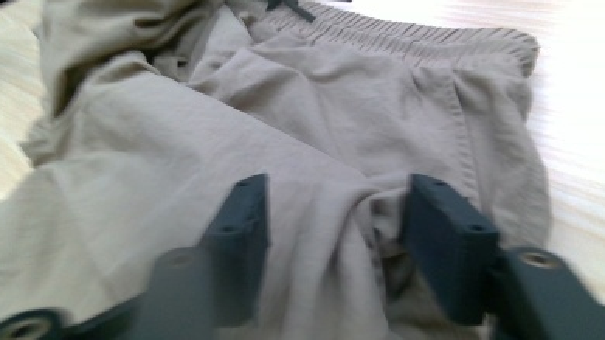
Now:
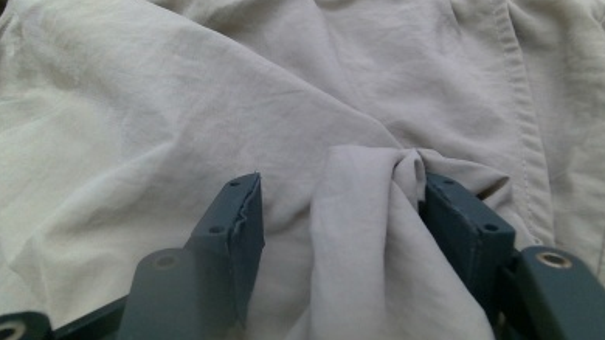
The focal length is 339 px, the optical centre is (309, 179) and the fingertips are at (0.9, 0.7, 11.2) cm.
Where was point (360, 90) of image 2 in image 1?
[346, 148]
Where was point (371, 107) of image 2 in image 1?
[354, 161]
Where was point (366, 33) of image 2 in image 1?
[350, 101]
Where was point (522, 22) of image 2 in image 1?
[464, 93]
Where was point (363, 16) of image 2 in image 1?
[347, 88]
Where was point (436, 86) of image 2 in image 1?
[401, 143]
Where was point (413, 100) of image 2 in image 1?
[384, 154]
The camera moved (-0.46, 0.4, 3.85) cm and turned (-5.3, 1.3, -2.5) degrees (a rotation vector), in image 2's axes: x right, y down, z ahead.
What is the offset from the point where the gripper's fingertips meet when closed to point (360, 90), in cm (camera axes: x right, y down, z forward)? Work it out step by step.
Same point in image 1: (346, 148)
Lens distortion: small
Without the rotation = (346, 148) rotated by (5.3, -1.3, 2.5) degrees = (341, 118)
Shift in y = 118 - 90 = 28 px
Pixels from centre = 118 - 179 = -61 px
Depth = (focal length * move down - pixels from centre * move ahead) / shift = (339 * 0.4 - (-61) * 3.85) / 28 = (135.6 - (-234.85)) / 28 = 370.45 / 28 = 13.2 cm
Right of the camera = (x - centre x) * depth / focal length = (360 - 309) * 13.2 / 339 = 2.0 cm
Down from the camera = (y - centre y) * depth / focal length = (90 - 179) * 13.2 / 339 = -3.5 cm
From the fingertips = (right, down, depth) - fingertips = (2.0, -3.5, 13.2) - (0.9, 0.7, 11.2) = (1.1, -4.2, 2.0) cm
Between the fingers? no
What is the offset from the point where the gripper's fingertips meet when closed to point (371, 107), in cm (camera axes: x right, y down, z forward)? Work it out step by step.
Same point in image 1: (354, 161)
Lens distortion: small
Without the rotation = (354, 161) rotated by (5.3, -1.3, 2.5) degrees = (348, 131)
Shift in y = 131 - 107 = 24 px
Pixels from centre = 131 - 179 = -48 px
Depth = (focal length * move down - pixels from centre * move ahead) / shift = (339 * 0.4 - (-48) * 3.85) / 24 = (135.6 - (-184.8)) / 24 = 320.4 / 24 = 13.3 cm
Right of the camera = (x - centre x) * depth / focal length = (371 - 309) * 13.3 / 339 = 2.4 cm
Down from the camera = (y - centre y) * depth / focal length = (107 - 179) * 13.3 / 339 = -2.8 cm
From the fingertips = (right, down, depth) - fingertips = (2.4, -2.8, 13.3) - (0.9, 0.7, 11.2) = (1.5, -3.5, 2.1) cm
Between the fingers? no
